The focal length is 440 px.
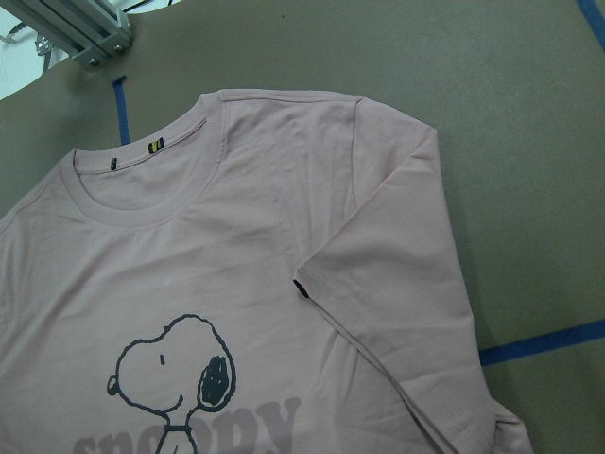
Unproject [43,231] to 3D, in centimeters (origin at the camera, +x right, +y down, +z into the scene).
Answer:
(-26.2, 0.6, 43.9)

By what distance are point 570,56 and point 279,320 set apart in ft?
0.928

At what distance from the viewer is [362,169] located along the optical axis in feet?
1.105

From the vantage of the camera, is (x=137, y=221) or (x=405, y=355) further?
(x=137, y=221)

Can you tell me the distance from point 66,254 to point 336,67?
307 mm

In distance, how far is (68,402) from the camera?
1.241ft

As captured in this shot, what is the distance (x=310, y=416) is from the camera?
306 mm

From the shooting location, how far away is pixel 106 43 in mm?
438

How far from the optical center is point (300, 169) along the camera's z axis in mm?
356

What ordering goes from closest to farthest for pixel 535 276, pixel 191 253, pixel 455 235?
pixel 535 276 < pixel 455 235 < pixel 191 253

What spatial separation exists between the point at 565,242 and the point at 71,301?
407mm

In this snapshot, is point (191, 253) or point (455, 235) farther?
point (191, 253)

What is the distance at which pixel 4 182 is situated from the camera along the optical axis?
0.477 meters

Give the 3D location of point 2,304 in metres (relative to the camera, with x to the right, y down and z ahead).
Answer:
(-0.300, 0.078, 0.434)

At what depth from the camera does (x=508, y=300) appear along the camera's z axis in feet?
0.933

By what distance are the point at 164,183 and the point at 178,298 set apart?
10.8 centimetres

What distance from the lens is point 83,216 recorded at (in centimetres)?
42.5

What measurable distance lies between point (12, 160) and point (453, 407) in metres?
0.499

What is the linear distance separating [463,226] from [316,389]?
15.4 centimetres

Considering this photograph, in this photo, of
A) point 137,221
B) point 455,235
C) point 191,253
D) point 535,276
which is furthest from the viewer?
point 137,221

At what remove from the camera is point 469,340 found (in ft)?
0.909

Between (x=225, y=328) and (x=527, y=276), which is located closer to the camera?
(x=527, y=276)

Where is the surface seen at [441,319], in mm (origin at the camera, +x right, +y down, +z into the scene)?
(90, 61, 286)
